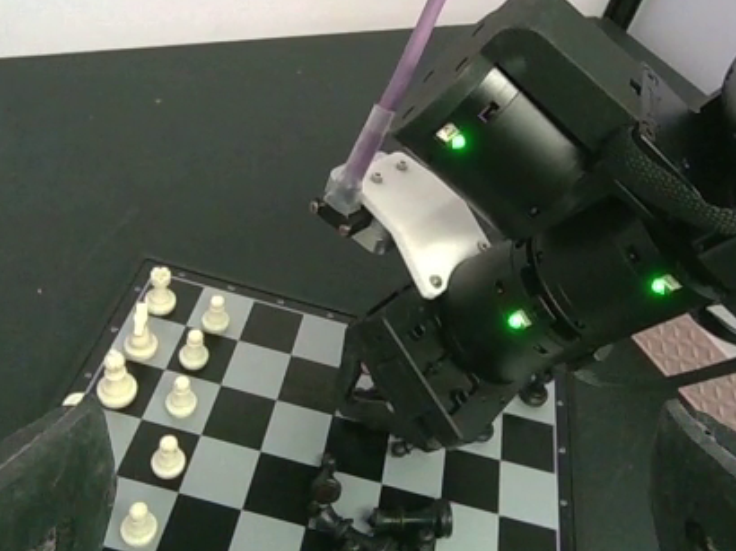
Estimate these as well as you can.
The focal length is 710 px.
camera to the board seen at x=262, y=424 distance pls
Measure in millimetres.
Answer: 370 mm.
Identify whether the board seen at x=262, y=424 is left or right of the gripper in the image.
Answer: Left.
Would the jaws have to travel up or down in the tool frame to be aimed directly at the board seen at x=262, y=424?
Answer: Down.
